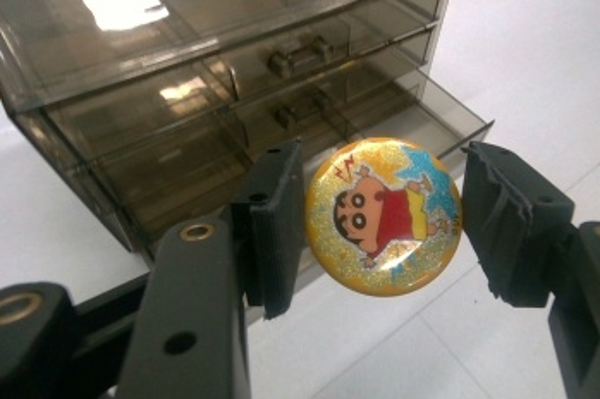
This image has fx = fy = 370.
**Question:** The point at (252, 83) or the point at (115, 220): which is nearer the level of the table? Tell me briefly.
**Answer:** Of the point at (252, 83) and the point at (115, 220), the point at (115, 220) is lower.

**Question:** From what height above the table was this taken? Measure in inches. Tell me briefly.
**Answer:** The lens's height over the table is 7.7 in.

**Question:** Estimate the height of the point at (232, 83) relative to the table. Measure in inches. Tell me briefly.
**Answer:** Relative to the table, the height of the point at (232, 83) is 3.2 in.

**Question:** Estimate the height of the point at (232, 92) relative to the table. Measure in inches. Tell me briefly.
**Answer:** Measured up from the table, the point at (232, 92) is at 3.0 in.

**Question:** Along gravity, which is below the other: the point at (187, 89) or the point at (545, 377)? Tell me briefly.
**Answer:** Of the point at (187, 89) and the point at (545, 377), the point at (545, 377) is lower.

